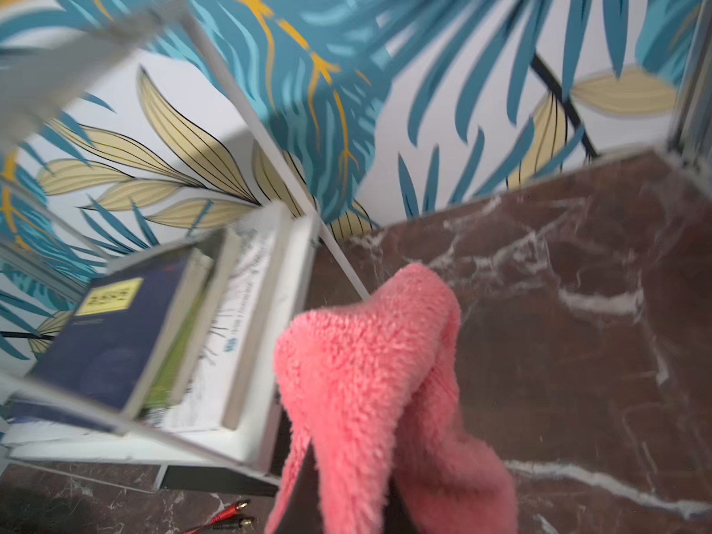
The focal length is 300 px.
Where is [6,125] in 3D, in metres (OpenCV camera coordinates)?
(-0.122, -0.046, 0.098)

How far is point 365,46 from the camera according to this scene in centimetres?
36.3

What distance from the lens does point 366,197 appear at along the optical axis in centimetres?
51.0

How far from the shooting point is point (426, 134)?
0.433 metres

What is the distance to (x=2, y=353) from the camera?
2.000 feet

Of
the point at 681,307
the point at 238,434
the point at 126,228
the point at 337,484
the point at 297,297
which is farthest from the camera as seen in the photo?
the point at 126,228

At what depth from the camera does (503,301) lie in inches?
13.85

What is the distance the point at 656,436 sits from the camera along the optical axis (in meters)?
0.239

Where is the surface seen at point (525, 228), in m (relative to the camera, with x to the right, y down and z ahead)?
(0.220, -0.048, 0.400)

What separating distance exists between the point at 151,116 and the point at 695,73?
2.292 feet

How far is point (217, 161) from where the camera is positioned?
479mm

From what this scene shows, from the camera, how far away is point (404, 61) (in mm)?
372

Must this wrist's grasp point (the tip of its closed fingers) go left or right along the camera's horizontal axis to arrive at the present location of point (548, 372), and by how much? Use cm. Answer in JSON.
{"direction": "right", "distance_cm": 18.4}

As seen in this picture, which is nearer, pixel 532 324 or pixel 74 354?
pixel 74 354

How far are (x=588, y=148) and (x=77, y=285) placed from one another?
1100 millimetres

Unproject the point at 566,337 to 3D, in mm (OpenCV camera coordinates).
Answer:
(205, 64, 303)

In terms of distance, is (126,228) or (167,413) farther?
(126,228)

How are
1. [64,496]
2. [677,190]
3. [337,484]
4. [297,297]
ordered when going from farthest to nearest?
[64,496] > [677,190] > [297,297] > [337,484]

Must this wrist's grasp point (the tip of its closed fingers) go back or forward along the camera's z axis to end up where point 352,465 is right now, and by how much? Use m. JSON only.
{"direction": "back", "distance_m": 0.035}

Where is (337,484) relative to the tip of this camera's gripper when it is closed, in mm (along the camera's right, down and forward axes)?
(0, -8, -35)

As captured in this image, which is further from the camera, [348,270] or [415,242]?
[415,242]

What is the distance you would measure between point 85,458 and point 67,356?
0.089 meters

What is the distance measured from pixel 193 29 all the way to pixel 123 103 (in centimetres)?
34.0

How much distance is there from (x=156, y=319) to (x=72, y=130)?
1.459 feet

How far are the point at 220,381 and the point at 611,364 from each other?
32.5cm

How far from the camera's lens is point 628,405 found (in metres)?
0.257

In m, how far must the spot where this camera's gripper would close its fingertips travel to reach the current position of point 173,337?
0.180
